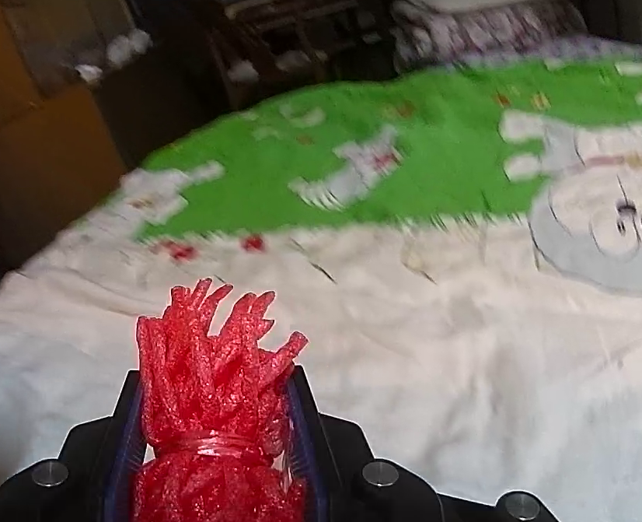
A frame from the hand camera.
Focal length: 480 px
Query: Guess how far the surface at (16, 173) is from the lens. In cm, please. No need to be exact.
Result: That's 92 centimetres.
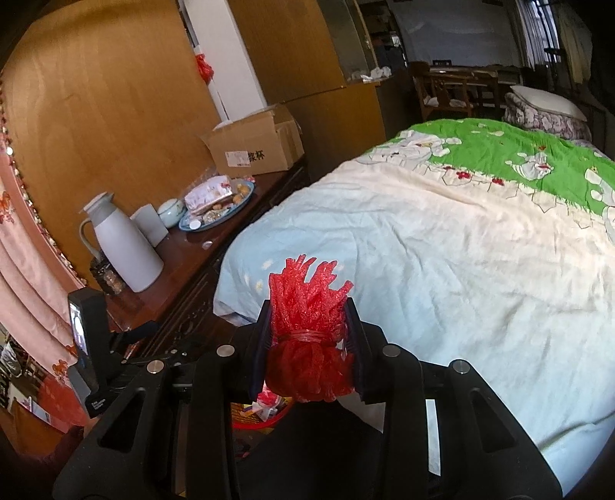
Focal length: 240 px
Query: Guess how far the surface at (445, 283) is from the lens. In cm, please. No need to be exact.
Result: That's 22 centimetres.
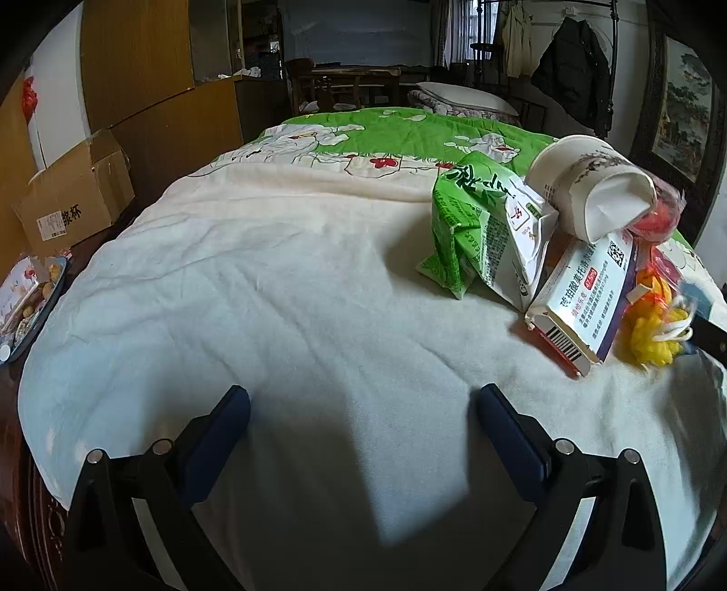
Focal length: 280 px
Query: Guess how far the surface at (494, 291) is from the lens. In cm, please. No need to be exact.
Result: That's 14 centimetres.
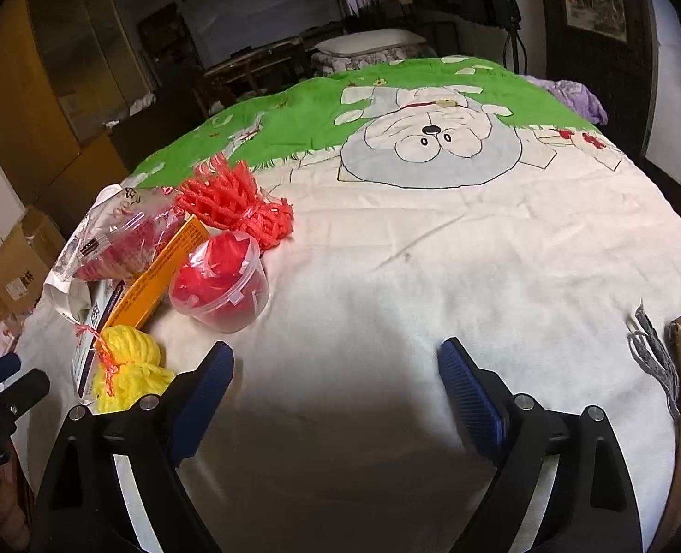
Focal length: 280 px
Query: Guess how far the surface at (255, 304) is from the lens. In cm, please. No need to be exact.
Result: That's 14 centimetres.
